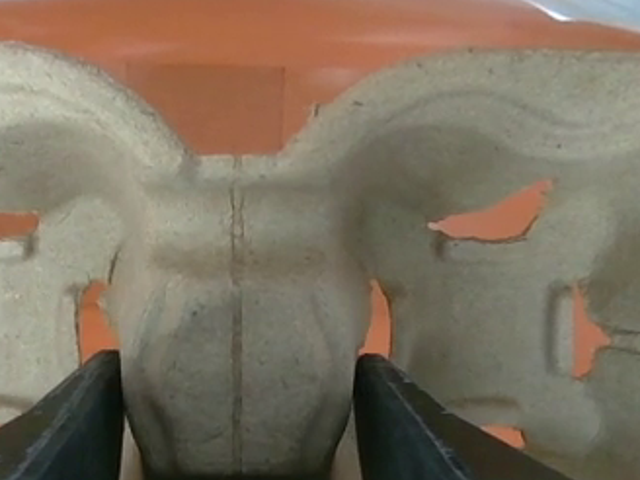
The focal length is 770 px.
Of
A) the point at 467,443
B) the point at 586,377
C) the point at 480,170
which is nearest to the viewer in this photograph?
the point at 467,443

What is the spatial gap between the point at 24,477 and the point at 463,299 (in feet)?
0.326

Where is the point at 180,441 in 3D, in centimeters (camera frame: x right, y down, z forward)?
(-2.3, 3.3, 12.1)

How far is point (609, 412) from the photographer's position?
16.2cm

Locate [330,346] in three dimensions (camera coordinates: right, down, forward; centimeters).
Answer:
(0.2, 1.7, 12.2)

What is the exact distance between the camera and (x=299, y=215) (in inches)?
4.68

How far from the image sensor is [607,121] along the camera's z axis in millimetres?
137

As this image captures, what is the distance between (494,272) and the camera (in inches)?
6.24

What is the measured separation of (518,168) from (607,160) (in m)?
0.016

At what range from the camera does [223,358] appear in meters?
0.118

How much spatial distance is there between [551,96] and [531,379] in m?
0.061

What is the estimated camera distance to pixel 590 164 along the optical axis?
14.4 cm

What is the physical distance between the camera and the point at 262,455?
0.403ft

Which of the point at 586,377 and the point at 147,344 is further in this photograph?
the point at 586,377

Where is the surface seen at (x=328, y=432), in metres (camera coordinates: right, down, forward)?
(0.001, 0.032, 0.125)

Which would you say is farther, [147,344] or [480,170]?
[480,170]

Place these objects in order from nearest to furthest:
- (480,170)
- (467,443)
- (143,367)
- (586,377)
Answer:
1. (467,443)
2. (143,367)
3. (480,170)
4. (586,377)

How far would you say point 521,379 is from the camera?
0.163 m

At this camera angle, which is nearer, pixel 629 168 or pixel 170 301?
pixel 170 301

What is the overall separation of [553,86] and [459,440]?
0.214 ft

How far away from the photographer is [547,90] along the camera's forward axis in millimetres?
133

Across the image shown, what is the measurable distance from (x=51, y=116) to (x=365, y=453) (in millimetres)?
77
